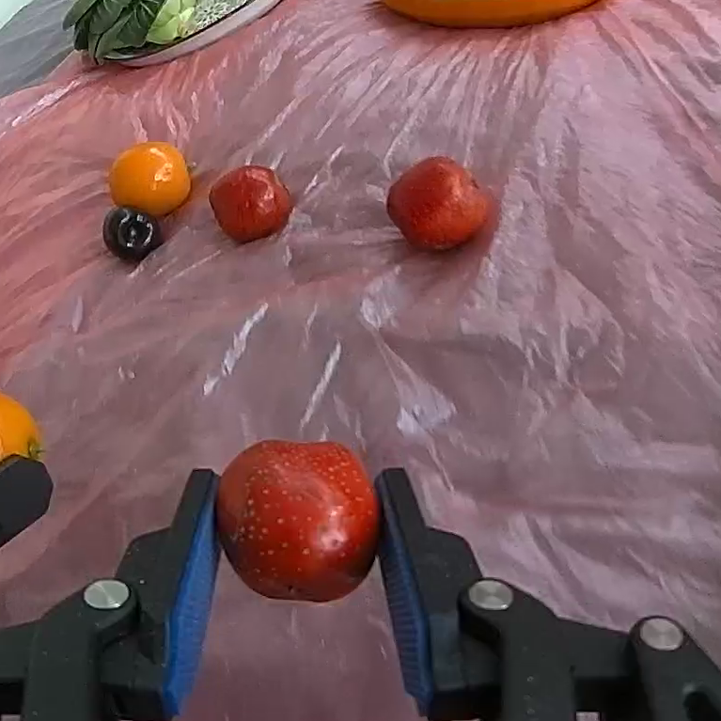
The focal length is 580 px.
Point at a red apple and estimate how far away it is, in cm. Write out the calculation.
Location: (297, 519)
Edges: (218, 520), (379, 524)
Span in the image = sqrt((379 - 218)^2 + (524 - 520)^2) = 161 px
True span ≈ 2.9 cm
Distance from the camera = focal length * true span / span in the image = 580 * 2.9 / 161 = 10.4 cm
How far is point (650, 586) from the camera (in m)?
0.116
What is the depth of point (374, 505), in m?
0.104
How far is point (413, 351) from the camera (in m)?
0.177
